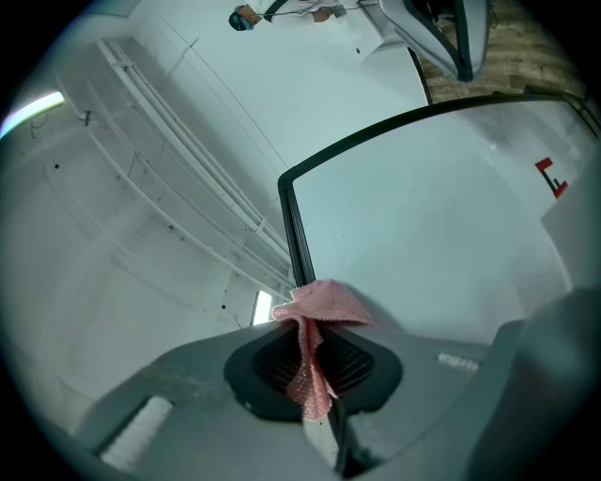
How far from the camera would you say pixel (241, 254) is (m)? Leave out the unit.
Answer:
2.17
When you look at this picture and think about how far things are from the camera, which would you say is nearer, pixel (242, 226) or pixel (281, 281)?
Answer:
pixel (242, 226)
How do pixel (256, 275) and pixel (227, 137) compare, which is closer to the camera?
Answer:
pixel (227, 137)
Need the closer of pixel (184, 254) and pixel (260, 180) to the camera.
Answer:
pixel (184, 254)
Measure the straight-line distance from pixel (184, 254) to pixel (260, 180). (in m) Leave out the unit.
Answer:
1.42
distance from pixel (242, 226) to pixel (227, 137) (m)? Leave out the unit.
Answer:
1.22
